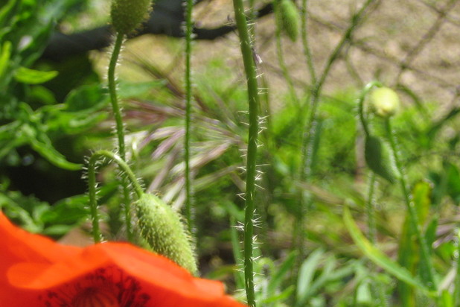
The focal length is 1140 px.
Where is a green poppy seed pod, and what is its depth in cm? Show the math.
Pixel: (164, 231)
Endpoints: (140, 197), (195, 274)
Size in the image = √((195 - 140)² + (274 - 197)²) = 95 px
Real size ≈ 2.0 cm
Depth = focal length · real size / size in the image = 1140 · 2.0 / 95 = 24.0 cm
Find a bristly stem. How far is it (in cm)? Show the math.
Pixel: (119, 127)
Endpoints: (116, 34), (128, 240)
Size in the image = √((128 - 116)² + (240 - 34)²) = 206 px
Real size ≈ 4.7 cm
Depth = focal length · real size / size in the image = 1140 · 4.7 / 206 = 26.0 cm
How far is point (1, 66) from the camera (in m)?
0.352
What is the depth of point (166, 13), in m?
0.492
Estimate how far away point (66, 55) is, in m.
0.489
